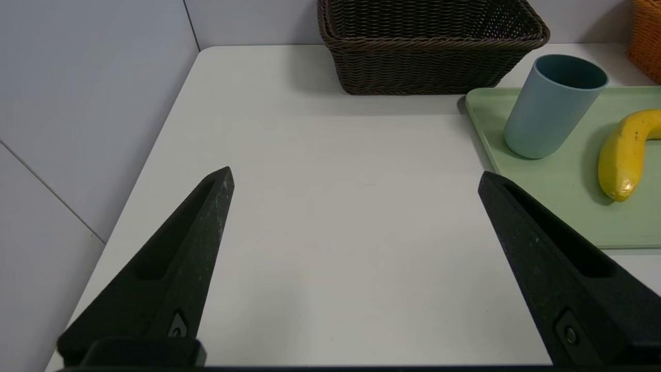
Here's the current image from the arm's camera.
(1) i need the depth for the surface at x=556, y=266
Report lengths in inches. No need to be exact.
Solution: 3
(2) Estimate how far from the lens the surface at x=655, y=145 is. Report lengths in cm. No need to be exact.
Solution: 42
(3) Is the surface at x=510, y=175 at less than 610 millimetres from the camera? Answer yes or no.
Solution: Yes.
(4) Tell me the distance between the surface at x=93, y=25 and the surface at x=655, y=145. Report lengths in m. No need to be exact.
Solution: 0.67
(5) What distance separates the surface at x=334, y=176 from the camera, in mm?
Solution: 399
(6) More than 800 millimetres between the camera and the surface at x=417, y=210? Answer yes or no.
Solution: No.
